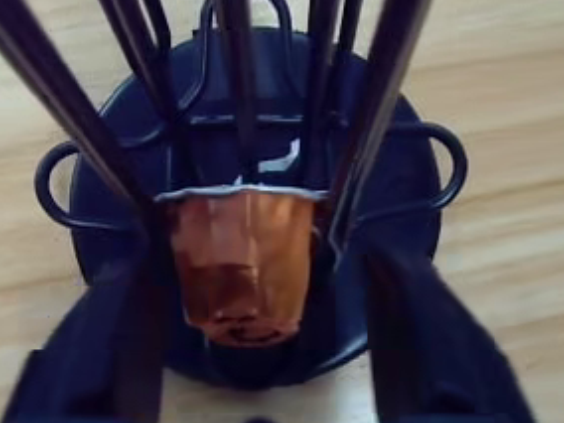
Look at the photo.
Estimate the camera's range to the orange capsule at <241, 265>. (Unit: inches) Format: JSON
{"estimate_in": 4.1}
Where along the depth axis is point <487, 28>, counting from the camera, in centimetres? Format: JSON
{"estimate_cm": 20.1}
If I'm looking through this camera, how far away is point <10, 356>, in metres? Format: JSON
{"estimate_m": 0.170}
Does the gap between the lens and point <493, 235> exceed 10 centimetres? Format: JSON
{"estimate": true}
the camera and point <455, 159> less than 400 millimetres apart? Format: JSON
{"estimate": true}
